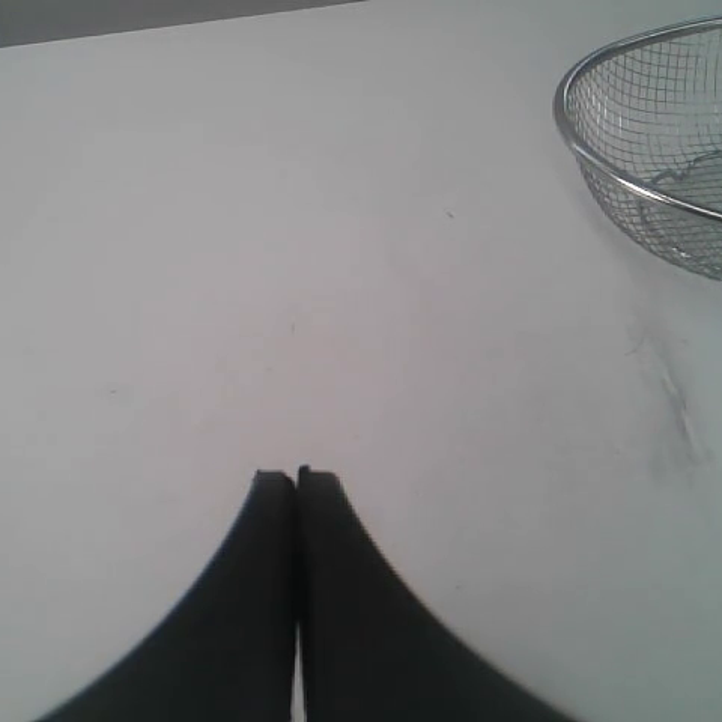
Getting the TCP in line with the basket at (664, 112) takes 0.212 m right and 0.038 m up.
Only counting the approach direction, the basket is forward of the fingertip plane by 0.337 m.
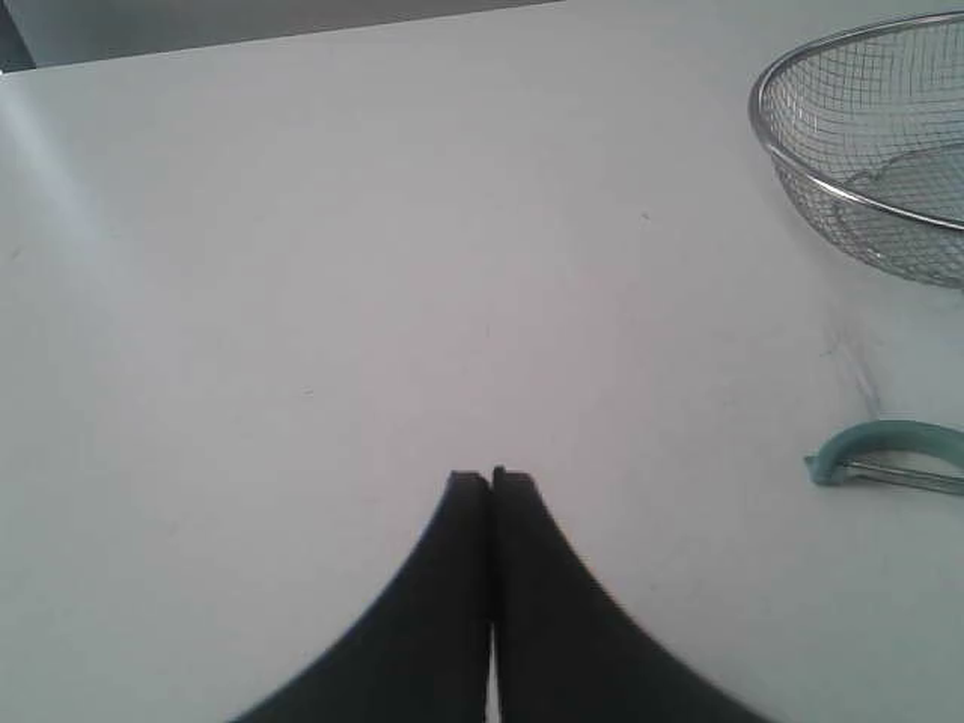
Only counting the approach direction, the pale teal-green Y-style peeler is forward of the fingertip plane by 0.133 m.
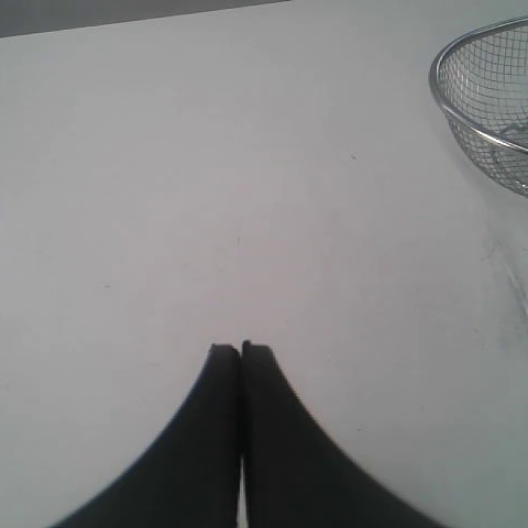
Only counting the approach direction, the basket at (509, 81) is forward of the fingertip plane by 0.337 m.
